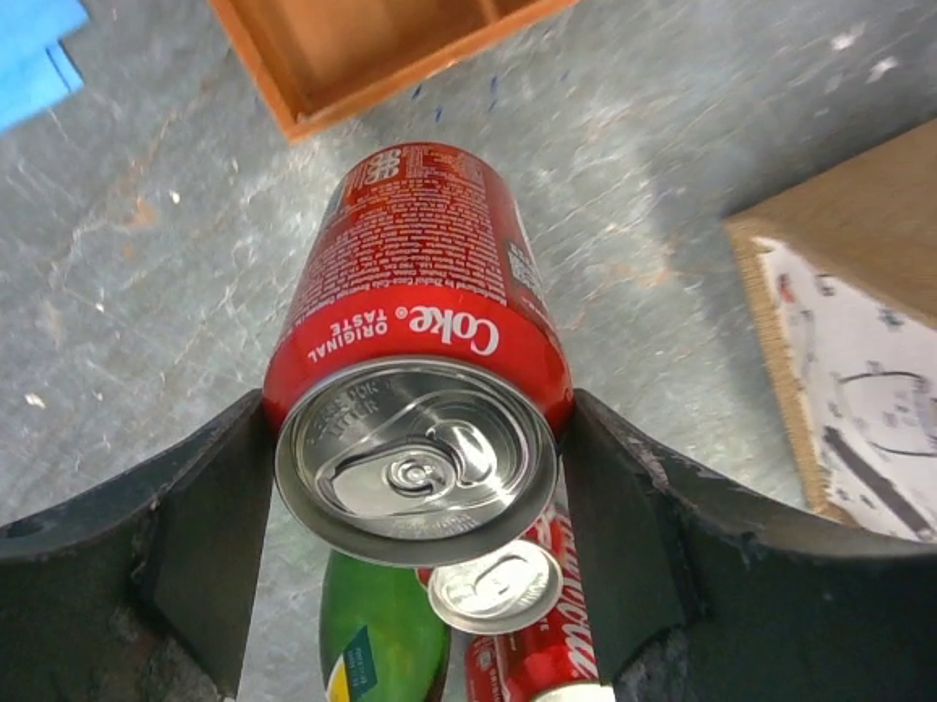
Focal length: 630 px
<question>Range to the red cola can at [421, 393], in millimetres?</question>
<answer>114 millimetres</answer>
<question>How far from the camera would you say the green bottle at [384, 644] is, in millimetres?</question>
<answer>283 millimetres</answer>
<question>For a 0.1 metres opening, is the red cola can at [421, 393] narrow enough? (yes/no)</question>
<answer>Yes</answer>
